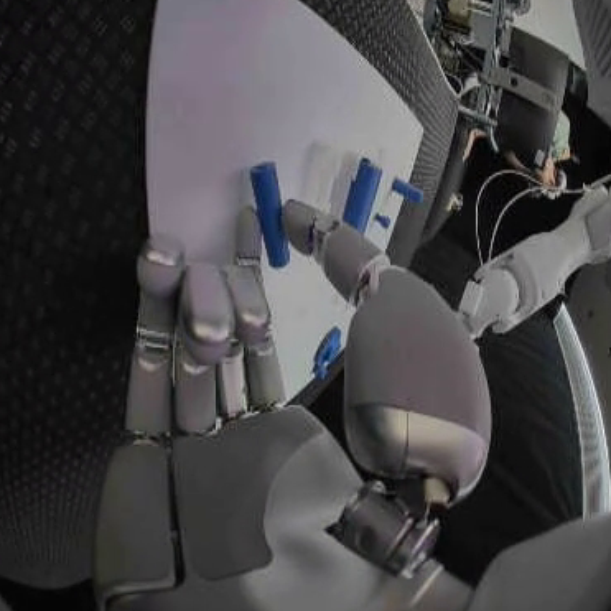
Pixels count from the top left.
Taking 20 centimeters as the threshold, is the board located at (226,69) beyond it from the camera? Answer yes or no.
No.
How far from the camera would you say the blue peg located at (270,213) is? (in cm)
12.2 centimeters from the camera.
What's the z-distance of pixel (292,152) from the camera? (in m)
Estimated at 0.130 meters.
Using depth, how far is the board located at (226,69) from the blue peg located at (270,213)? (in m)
Somewhere around 0.068 meters.
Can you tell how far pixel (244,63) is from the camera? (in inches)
I'd estimate 3.1 inches.
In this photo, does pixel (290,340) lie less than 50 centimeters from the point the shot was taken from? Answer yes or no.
Yes.
